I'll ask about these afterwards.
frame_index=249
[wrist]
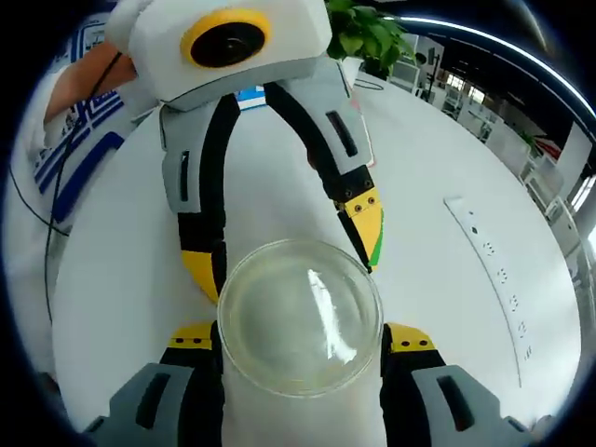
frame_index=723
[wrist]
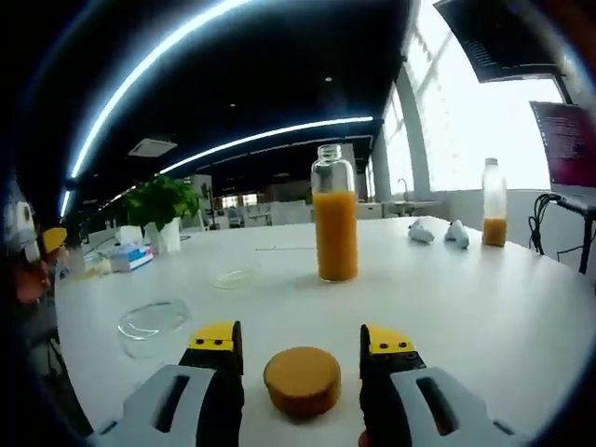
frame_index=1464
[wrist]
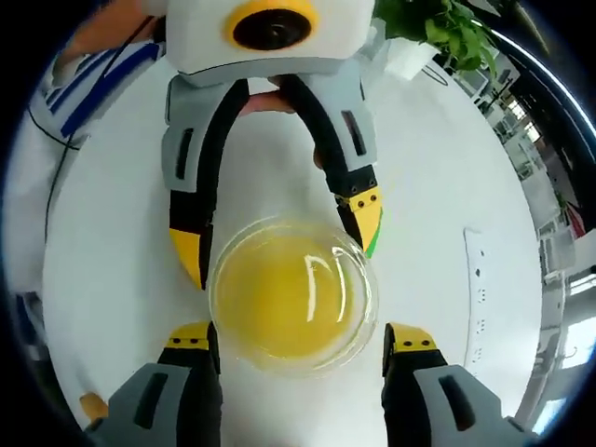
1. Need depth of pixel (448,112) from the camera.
333 mm
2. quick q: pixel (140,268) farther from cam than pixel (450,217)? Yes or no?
no
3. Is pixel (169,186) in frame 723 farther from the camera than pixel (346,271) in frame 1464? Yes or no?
yes
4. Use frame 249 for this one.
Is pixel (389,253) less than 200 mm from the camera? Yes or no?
yes
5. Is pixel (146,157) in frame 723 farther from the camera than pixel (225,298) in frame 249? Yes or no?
yes
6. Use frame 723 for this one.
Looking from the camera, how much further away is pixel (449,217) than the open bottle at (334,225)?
1092 mm
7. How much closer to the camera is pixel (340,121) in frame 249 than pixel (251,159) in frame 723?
5016 mm
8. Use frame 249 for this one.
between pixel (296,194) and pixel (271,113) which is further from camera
pixel (271,113)
